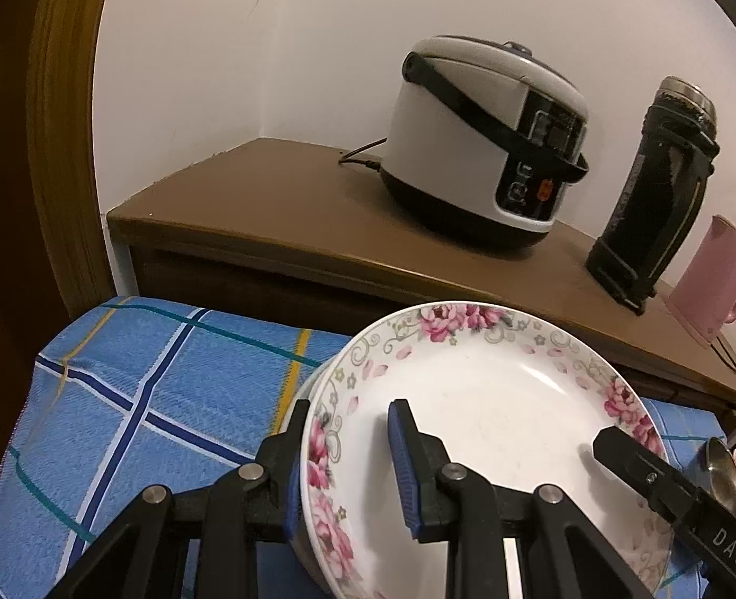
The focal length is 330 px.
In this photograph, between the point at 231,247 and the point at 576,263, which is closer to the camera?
the point at 231,247

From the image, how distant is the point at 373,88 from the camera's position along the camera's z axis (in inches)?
19.19

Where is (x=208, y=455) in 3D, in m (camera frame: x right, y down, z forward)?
(-0.080, 0.078, 0.136)

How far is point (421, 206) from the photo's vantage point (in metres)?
0.30

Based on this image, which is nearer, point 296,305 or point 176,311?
point 176,311

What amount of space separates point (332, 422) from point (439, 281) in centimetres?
15.9

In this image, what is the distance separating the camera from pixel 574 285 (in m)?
0.32

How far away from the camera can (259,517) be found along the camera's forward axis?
0.198 ft

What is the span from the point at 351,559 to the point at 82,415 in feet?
0.54

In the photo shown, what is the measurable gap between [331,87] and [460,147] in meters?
0.37

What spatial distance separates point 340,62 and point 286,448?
594 millimetres

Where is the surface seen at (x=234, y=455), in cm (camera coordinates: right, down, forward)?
(-6.7, 7.8, 14.1)

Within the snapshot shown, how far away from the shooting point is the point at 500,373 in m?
0.16

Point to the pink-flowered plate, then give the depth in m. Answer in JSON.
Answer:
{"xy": [478, 426], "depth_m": 0.135}

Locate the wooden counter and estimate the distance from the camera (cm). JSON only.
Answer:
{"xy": [292, 214], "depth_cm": 27.3}

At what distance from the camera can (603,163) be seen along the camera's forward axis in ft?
1.65

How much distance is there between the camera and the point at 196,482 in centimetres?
12.3

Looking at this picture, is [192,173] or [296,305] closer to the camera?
[296,305]

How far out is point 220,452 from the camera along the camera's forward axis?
0.14 m
